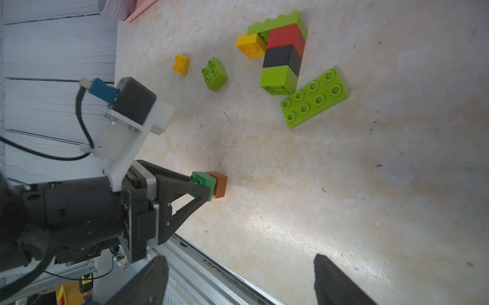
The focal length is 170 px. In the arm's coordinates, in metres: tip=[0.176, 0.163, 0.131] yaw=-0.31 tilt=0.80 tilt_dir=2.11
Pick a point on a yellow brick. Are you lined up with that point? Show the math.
Yellow brick: at (250, 45)
Going straight down, the gripper lands at: (309, 214)
Error right in the image ≈ -0.062 m
Error up in the image ≈ 0.191 m
Image right, in the arm's axes = (cos(yaw), sin(yaw)) = (cos(-0.31), sin(-0.31)) = (0.952, -0.305)
Image up, in the arm's axes = (-sin(yaw), cos(yaw)) = (0.305, 0.952)
Move = error right · image right + error up · image up = -0.062 · (0.952, -0.305) + 0.191 · (0.305, 0.952) = (-0.001, 0.201) m
New position = tip + move = (0.176, 0.163) + (-0.001, 0.201) = (0.175, 0.364) m
Distance to move = √((-0.001)² + 0.201²) = 0.201 m
Lined up (within 0.02 m)? 0.201 ≥ 0.02, so no
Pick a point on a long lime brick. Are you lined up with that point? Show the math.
Long lime brick: at (314, 97)
Going straight down, the gripper lands at: (309, 214)
Error right in the image ≈ 0.010 m
Error up in the image ≈ 0.116 m
Image right, in the arm's axes = (cos(yaw), sin(yaw)) = (cos(-0.31), sin(-0.31)) = (0.952, -0.305)
Image up, in the arm's axes = (-sin(yaw), cos(yaw)) = (0.305, 0.952)
Move = error right · image right + error up · image up = 0.010 · (0.952, -0.305) + 0.116 · (0.305, 0.952) = (0.045, 0.107) m
New position = tip + move = (0.176, 0.163) + (0.045, 0.107) = (0.221, 0.270) m
Distance to move = √(0.045² + 0.107²) = 0.116 m
Lined up (within 0.02 m)? 0.116 ≥ 0.02, so no
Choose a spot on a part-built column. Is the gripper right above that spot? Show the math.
Part-built column: at (284, 53)
Going straight down, the gripper lands at: (309, 214)
Error right in the image ≈ -0.016 m
Error up in the image ≈ 0.160 m
Image right, in the arm's axes = (cos(yaw), sin(yaw)) = (cos(-0.31), sin(-0.31)) = (0.952, -0.305)
Image up, in the arm's axes = (-sin(yaw), cos(yaw)) = (0.305, 0.952)
Move = error right · image right + error up · image up = -0.016 · (0.952, -0.305) + 0.160 · (0.305, 0.952) = (0.034, 0.157) m
New position = tip + move = (0.176, 0.163) + (0.034, 0.157) = (0.210, 0.320) m
Distance to move = √(0.034² + 0.157²) = 0.161 m
Lined up (within 0.02 m)? 0.161 ≥ 0.02, so no
